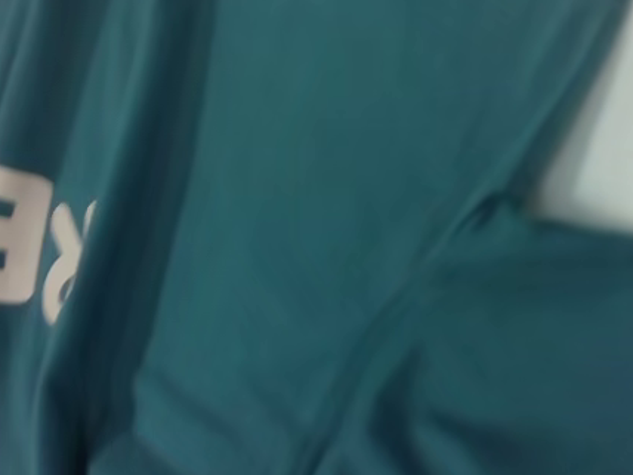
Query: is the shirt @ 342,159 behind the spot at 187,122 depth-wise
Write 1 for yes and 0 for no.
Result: 0
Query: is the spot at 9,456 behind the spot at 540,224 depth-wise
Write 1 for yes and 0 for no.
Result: 1
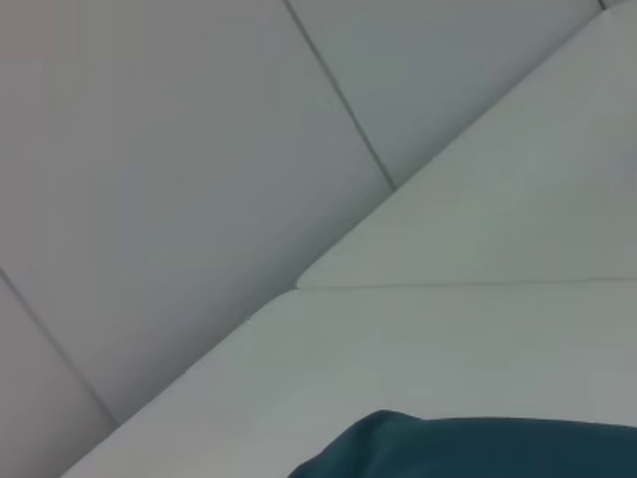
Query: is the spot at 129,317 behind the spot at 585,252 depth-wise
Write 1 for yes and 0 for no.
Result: 1
